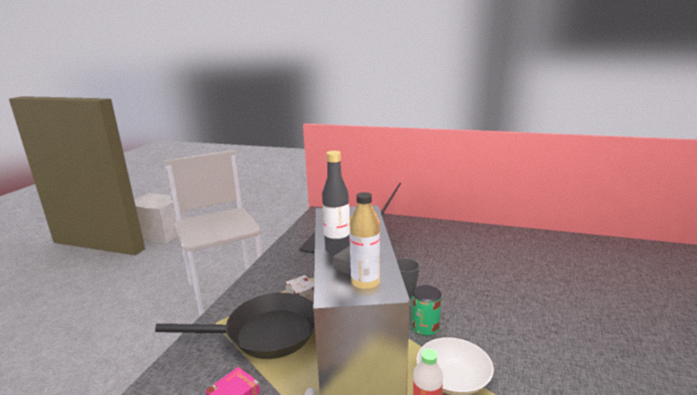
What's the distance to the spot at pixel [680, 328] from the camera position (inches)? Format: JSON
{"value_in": 43.8}
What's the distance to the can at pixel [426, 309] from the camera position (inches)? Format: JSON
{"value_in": 42.6}
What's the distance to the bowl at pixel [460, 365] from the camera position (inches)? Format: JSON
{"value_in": 39.6}
